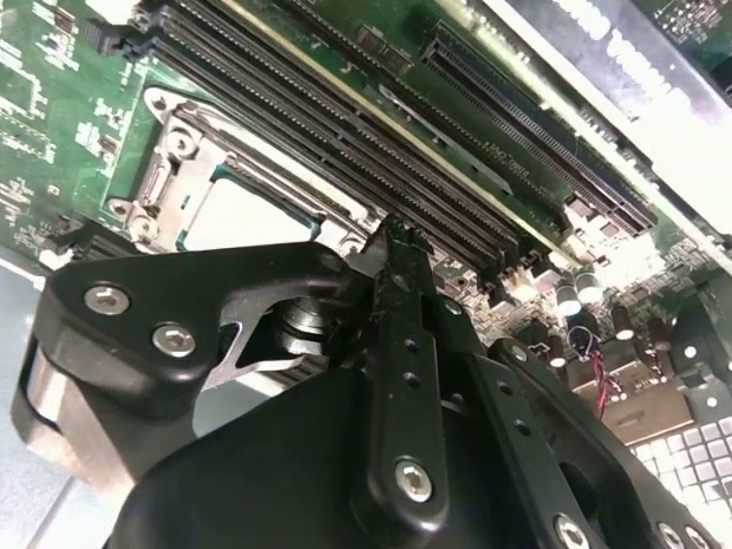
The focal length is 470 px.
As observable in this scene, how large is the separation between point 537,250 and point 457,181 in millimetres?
35

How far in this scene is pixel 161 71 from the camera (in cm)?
14.5

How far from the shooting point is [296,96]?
141 millimetres

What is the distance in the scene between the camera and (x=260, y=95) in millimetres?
146

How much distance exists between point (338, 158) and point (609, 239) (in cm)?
9.7

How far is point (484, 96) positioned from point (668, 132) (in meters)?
0.067

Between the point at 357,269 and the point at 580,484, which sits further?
the point at 357,269

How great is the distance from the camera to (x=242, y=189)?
16.2 centimetres

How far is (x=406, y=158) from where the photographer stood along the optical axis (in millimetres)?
149

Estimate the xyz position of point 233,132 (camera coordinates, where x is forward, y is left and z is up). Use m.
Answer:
(0.155, 0.044, 0.047)

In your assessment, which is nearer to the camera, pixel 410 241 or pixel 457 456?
pixel 457 456

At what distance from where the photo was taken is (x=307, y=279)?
0.101 meters

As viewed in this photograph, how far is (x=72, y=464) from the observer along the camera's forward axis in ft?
0.249

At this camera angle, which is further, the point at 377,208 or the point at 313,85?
the point at 377,208

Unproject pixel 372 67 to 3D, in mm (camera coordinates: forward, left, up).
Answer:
(132, -2, 58)

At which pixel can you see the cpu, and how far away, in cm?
(243, 210), 16.8 cm

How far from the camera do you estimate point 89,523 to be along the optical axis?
0.585 feet

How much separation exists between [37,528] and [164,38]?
6.94 inches
